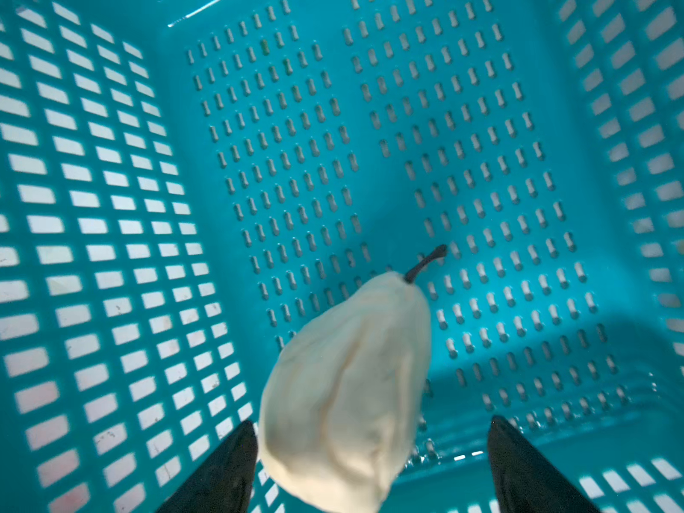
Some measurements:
Operator: From where the camera is, is the point at x=196, y=308 the more distant one compared to the cream-white pear at x=346, y=390? (yes/no)
Robot: yes
Operator: Find the distance between the cream-white pear at x=346, y=390 and the point at x=345, y=273.
Robot: Straight line: 2.9 inches.
Operator: Camera distance of the point at x=345, y=273?
Robot: 6.4 inches or so.
Operator: Looking at this photo, what's the depth of the point at x=161, y=157?
Robot: I'd say 6.3 inches.
Operator: What distance separates the point at x=21, y=19 from the camera?
Robot: Approximately 5.0 inches.
Operator: Looking at this photo, what's the depth of the point at x=160, y=179?
Robot: I'd estimate 6.2 inches.
Operator: What's the z-distance of the point at x=133, y=151 from the camera?
Robot: About 5.9 inches.
Operator: How far off is the point at x=133, y=151 from the point at x=161, y=157?
Robot: That's roughly 0.5 inches.
